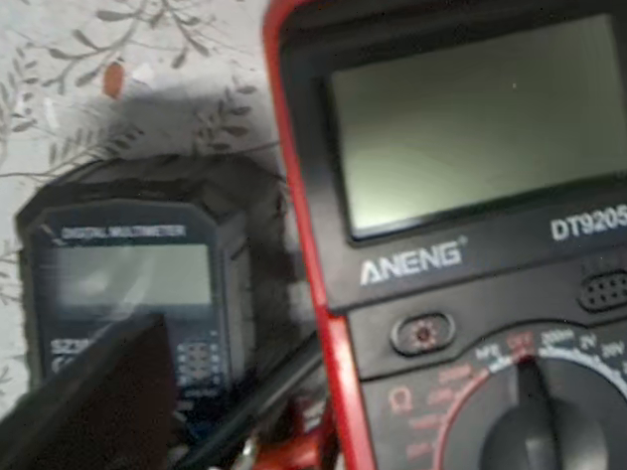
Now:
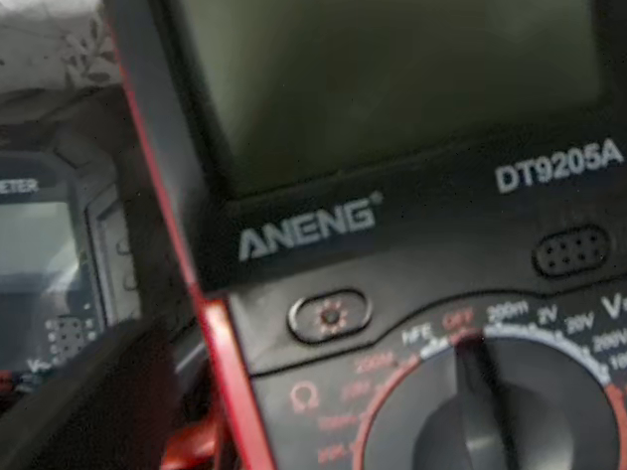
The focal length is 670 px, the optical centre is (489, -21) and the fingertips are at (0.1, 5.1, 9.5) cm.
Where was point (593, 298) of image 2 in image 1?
[623, 330]
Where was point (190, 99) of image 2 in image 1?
[334, 162]
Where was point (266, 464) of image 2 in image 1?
[367, 456]
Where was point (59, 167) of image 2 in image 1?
[202, 216]
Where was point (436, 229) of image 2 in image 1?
[505, 268]
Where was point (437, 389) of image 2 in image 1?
[502, 399]
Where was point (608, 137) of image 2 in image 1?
out of view
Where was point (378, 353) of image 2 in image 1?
[457, 366]
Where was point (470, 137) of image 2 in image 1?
[534, 197]
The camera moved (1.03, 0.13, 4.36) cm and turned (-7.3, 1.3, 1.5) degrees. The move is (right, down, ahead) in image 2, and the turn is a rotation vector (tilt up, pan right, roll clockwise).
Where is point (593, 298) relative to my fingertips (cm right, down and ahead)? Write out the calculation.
Same point in image 1: (623, 330)
Lens distortion: small, but non-square pixels can throw off triangulation
Depth by eye ≈ 11.7 cm
Right of the camera ≈ 1.8 cm
Down from the camera ≈ 5.2 cm
From the fingertips = (right, down, depth) − fingertips = (1.8, 5.2, 11.7) − (0.1, 5.1, 9.5) = (1.7, 0.1, 2.2) cm
Between the fingers? no
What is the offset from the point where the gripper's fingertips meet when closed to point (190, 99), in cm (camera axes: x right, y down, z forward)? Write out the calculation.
Same point in image 1: (334, 162)
Lens distortion: small
With the camera's turn undone = (334, 162) rotated by (7.3, -1.3, -1.5) degrees = (326, 78)
Parallax in x = 326 − 190 = 136 px
Pixels from centre = 326 − 489 = -163 px
Depth = (focal length × move right − pixels from centre × move ahead) ÷ parallax = (670 × 1.03 − (-163) × 4.36) ÷ 136 = (690.1 − (-710.68)) ÷ 136 = 1400.78 ÷ 136 = 10.3 cm
Right of the camera = (x − centre x) × depth ÷ focal length = (190 − 489) × 10.3 ÷ 670 = -4.6 cm
Down from the camera = (y − centre y) × depth ÷ focal length = (99 − (-21)) × 10.3 ÷ 670 = 1.8 cm
From the fingertips = (right, down, depth) − fingertips = (-4.6, 1.8, 10.3) − (0.1, 5.1, 9.5) = (-4.7, -3.3, 0.8) cm
Between the fingers? no
